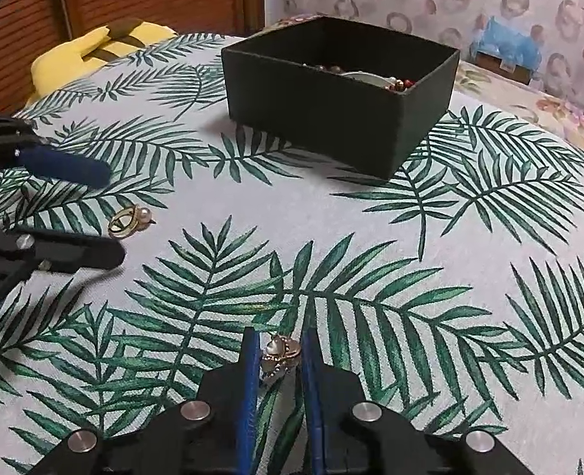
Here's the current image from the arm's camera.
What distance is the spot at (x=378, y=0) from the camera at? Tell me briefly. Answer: About 69.2 inches.
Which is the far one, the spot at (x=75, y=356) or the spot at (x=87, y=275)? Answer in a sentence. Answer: The spot at (x=87, y=275) is farther.
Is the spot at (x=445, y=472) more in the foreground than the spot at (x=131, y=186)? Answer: Yep
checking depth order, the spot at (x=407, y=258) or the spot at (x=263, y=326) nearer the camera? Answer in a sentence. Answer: The closer one is the spot at (x=263, y=326).
